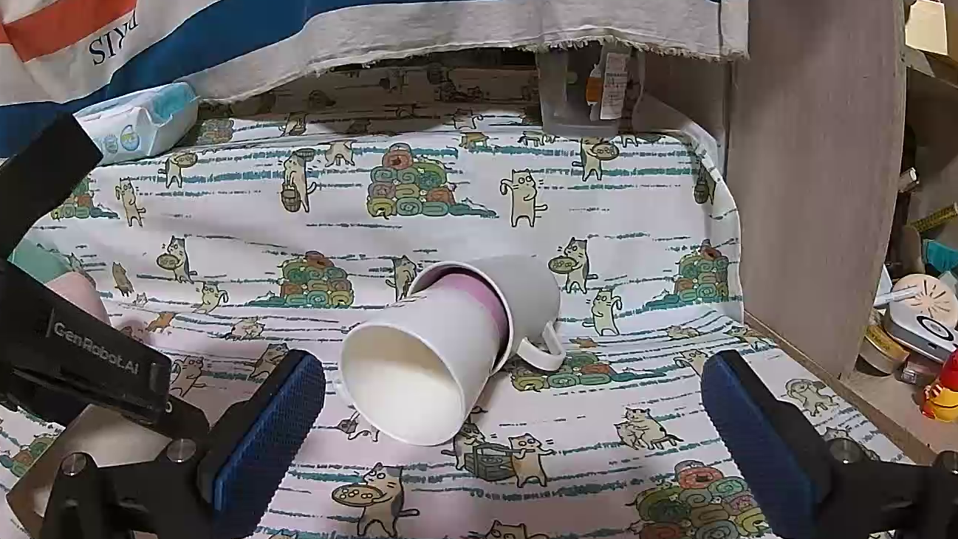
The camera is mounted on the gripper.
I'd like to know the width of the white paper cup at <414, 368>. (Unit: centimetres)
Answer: approximately 7.0 cm
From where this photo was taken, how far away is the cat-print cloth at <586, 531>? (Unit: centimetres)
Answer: approximately 17.7 cm
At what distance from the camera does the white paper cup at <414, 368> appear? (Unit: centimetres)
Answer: approximately 26.8 cm
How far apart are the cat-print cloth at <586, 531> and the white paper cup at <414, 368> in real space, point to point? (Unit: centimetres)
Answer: approximately 14.4 cm
